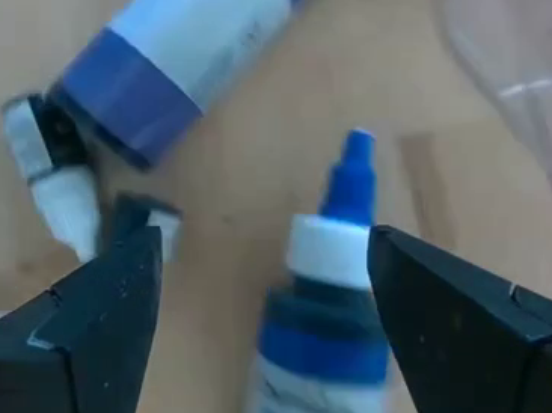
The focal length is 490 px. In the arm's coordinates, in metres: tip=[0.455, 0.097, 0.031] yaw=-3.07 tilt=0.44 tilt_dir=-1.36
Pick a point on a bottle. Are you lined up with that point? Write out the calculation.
Bottle: at (180, 42)
Spot straight below the gripper: (274, 242)
Gap right in the image ≈ -0.025 m
Gap up in the image ≈ 0.054 m
Image right, in the arm's axes = (cos(yaw), sin(yaw)) = (cos(-3.07), sin(-3.07)) = (-0.997, -0.072)
Image up, in the arm's axes = (-sin(yaw), cos(yaw)) = (0.072, -0.997)
Move = gap right · image right + gap up · image up = -0.025 · (-0.997, -0.072) + 0.054 · (0.072, -0.997) = (0.029, -0.052) m
New position = tip + move = (0.455, 0.097) + (0.029, -0.052) = (0.484, 0.045) m
Length of the move = √(0.029² + (-0.052)²) = 0.060 m
Lined up (within 0.02 m)? 0.060 ≥ 0.02, so no
